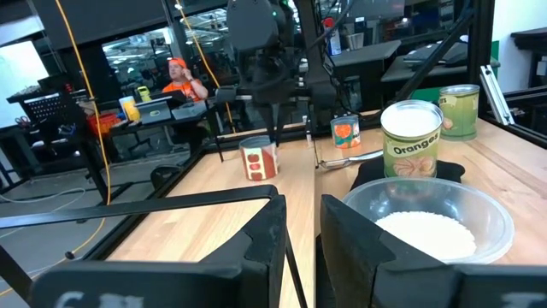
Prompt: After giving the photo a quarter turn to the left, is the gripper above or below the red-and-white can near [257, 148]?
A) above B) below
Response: A) above

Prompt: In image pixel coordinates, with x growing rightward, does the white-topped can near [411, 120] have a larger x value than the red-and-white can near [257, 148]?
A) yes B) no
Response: A) yes

